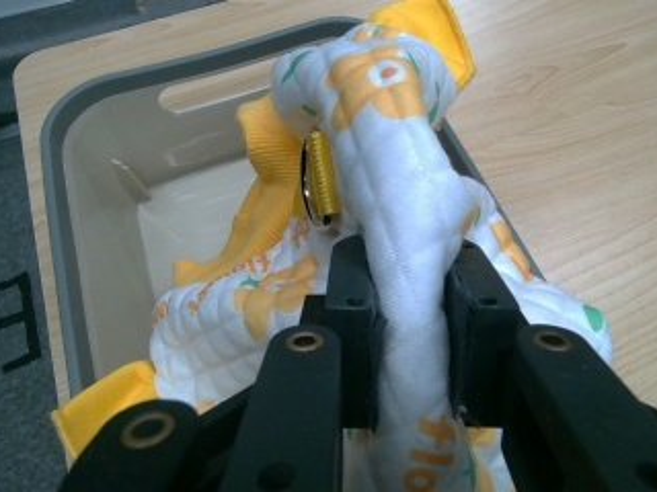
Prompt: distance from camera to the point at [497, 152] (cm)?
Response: approx. 32.3 centimetres

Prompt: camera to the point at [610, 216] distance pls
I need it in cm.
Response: approx. 29.6 centimetres

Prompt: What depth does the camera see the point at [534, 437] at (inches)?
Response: approx. 2.5 inches

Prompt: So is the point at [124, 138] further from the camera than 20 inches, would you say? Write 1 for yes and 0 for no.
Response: 0

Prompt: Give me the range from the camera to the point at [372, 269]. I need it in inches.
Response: approx. 3.3 inches

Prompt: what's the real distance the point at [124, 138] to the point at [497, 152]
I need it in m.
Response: approx. 0.253 metres

